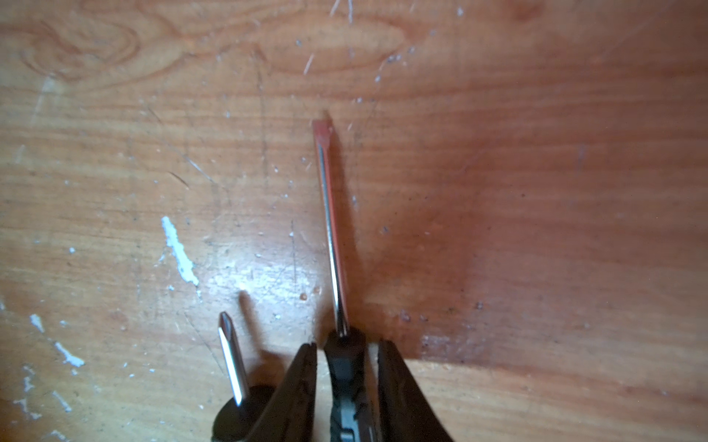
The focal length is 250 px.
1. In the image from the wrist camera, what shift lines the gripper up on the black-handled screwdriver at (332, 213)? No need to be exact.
Roughly 0.01 metres left and 0.05 metres up.
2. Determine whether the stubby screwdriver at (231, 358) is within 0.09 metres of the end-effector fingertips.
yep
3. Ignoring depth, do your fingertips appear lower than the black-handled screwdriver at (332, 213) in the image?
Yep.
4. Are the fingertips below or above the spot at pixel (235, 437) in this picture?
The fingertips appear above the spot at pixel (235, 437) in the picture.
